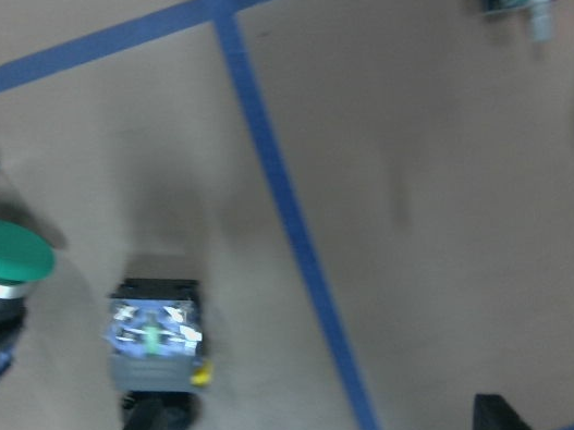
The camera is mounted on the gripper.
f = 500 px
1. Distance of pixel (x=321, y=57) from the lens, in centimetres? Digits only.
21.4
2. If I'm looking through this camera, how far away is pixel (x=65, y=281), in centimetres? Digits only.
22.2
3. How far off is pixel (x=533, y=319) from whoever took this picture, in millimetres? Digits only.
240
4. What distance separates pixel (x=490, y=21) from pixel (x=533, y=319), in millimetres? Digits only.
136
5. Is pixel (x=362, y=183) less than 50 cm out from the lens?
Yep.
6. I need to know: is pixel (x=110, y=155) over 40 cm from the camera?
Nope.
